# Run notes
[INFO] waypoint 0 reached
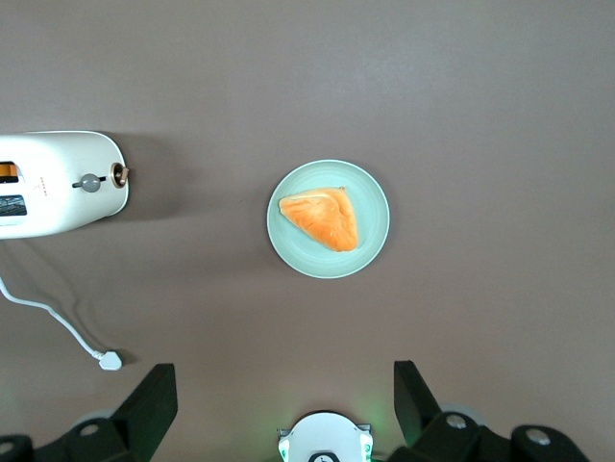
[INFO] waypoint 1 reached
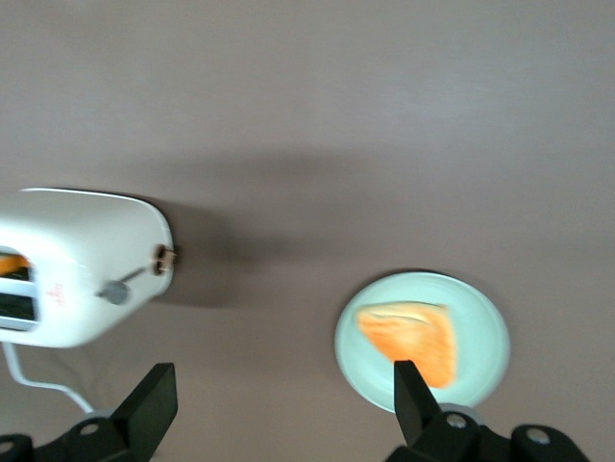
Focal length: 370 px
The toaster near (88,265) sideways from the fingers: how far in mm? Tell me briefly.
Roughly 200 mm left for the toaster near (88,265).
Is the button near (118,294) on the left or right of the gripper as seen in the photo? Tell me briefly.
Left.
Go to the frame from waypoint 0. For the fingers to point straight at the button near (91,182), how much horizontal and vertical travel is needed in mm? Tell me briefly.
277 mm left and 75 mm up.
